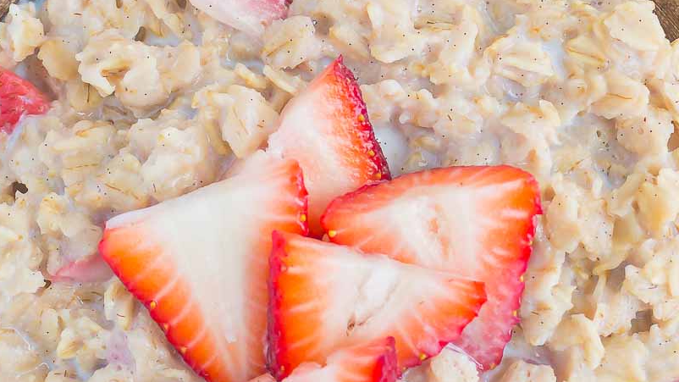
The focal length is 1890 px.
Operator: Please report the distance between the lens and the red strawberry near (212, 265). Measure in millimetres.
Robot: 311 millimetres
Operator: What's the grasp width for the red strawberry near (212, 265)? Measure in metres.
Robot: 0.035 metres
